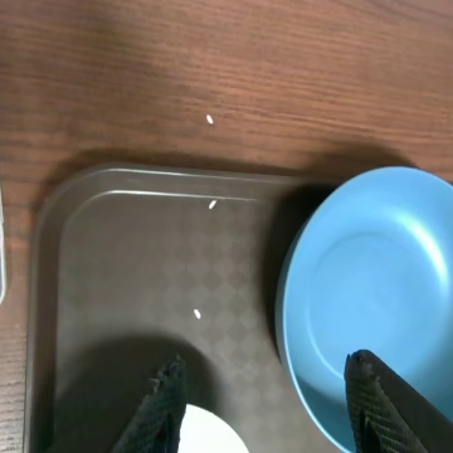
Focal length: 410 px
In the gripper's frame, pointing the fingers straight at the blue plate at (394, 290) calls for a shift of 0.107m right and 0.119m down.
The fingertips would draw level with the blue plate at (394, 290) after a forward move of 0.204m.
